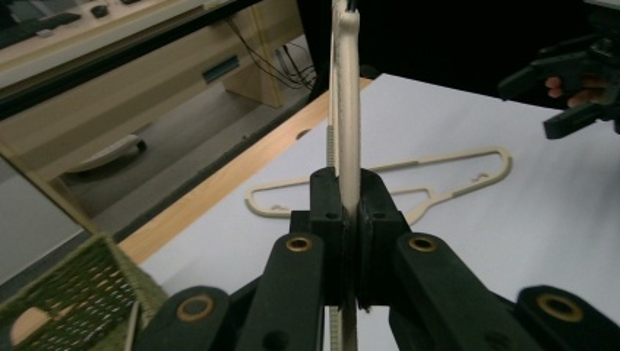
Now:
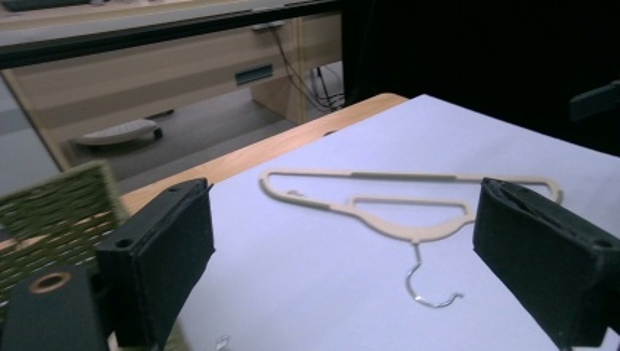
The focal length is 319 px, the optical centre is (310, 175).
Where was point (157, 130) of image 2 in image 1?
[140, 143]
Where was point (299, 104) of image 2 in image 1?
[272, 87]
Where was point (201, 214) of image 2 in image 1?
on the gripper
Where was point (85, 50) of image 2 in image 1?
[49, 93]
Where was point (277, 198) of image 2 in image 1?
[262, 215]
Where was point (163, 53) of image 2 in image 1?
[125, 70]
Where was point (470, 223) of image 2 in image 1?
[433, 205]
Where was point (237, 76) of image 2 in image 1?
[205, 75]
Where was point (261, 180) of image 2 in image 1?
[246, 200]
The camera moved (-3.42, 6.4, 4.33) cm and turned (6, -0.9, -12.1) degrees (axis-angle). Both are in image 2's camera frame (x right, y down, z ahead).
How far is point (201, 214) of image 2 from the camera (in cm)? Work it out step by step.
In image 1: it moves with the camera, so can't triangulate
Depth ~ 8.9 cm
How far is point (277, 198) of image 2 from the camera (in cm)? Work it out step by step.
In image 1: (262, 215)
Lens distortion: small
Corrected for the turn = (262, 215) rotated by (-6, 0.9, 12.1) degrees = (255, 238)
Parallax in y = 238 - 198 = 40 px
Pixels from centre = 238 - 175 = 63 px
Depth = (focal length * move down - pixels from centre * move ahead) / parallax = (319 * 6.4 - 63 * 4.33) / 40 = (2041.6 - 272.79) / 40 = 1768.81 / 40 = 44.2 cm
